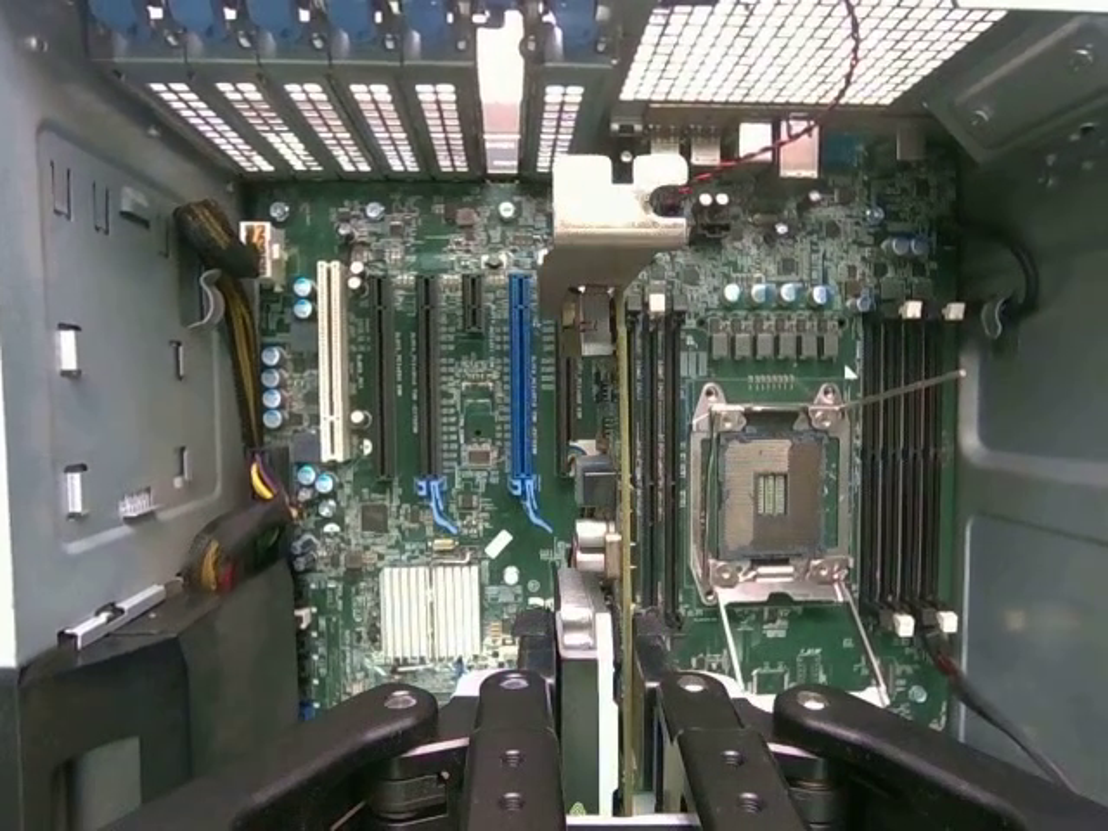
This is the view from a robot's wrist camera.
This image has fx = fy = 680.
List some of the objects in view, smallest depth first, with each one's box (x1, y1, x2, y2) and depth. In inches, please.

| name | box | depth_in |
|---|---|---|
| black cable bundle | [173, 199, 296, 594] | 9.4 |
| black cable bundle | [961, 220, 1040, 322] | 11.1 |
| green motherboard | [253, 135, 956, 727] | 11.9 |
| silver heatsink | [379, 564, 481, 663] | 12.1 |
| black cable bundle | [921, 627, 1075, 791] | 12.1 |

